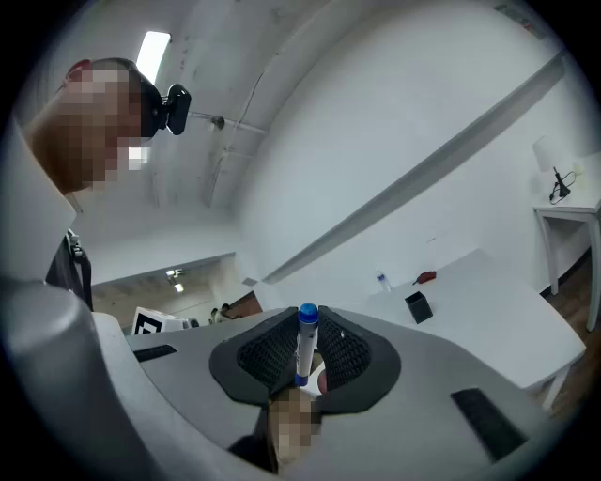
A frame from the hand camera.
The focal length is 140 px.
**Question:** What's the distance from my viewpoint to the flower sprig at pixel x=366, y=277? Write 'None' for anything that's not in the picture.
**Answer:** None

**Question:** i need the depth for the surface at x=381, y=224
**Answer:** 98.9cm or so.

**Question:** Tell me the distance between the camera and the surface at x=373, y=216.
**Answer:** It's about 102.1cm away.

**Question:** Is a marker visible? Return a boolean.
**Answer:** true

